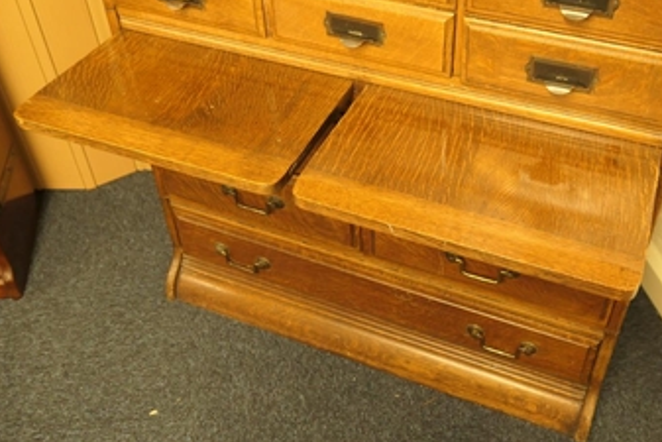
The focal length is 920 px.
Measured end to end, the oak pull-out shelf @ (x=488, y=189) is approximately 1.3 feet.
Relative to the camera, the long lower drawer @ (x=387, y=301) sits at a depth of 4.5 feet.
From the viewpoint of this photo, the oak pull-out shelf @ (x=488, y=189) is 3.6 feet away.
